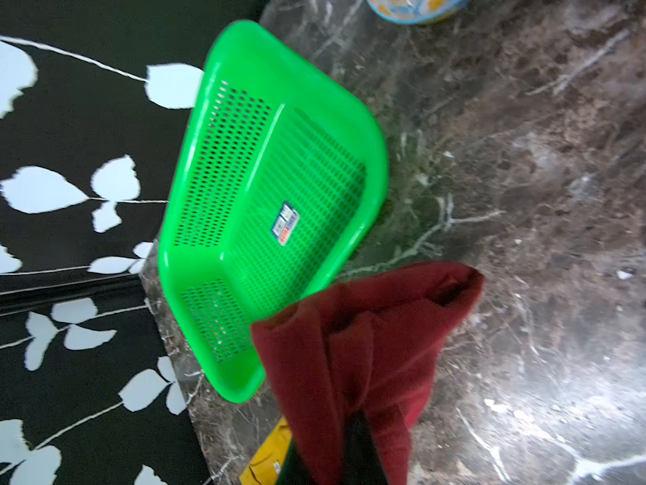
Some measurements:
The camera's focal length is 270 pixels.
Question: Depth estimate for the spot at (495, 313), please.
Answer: 24.7 centimetres.

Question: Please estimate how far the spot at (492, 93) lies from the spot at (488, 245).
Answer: 12.3 centimetres.

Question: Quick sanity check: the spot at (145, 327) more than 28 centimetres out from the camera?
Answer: Yes.

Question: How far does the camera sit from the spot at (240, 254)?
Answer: 45.0 centimetres.

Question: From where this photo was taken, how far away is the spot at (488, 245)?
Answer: 24.6 centimetres.

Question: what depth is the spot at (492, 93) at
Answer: 23.4 centimetres.

